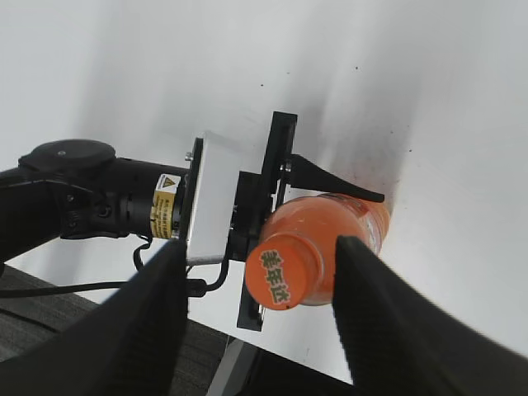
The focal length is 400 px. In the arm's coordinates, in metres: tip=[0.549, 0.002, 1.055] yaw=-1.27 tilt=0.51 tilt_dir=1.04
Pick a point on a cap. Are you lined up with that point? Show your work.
Cap: at (276, 276)
Spot straight below the gripper: (302, 237)
Gap right in the picture ≈ -0.009 m
Gap up in the picture ≈ -0.015 m
Picture right, in the arm's axes = (cos(yaw), sin(yaw)) = (cos(-1.27), sin(-1.27)) = (0.296, -0.955)
Picture up, in the arm's axes = (-sin(yaw), cos(yaw)) = (0.955, 0.296)
Move = gap right * picture right + gap up * picture up = -0.009 * (0.296, -0.955) + (-0.015) * (0.955, 0.296) = (-0.017, 0.004) m
New position = tip + move = (0.549, 0.002) + (-0.017, 0.004) = (0.532, 0.006) m
Length of the move = sqrt((-0.017)^2 + 0.004^2) = 0.017 m
Lined up (within 0.02 m)? 0.017 < 0.02, so yes
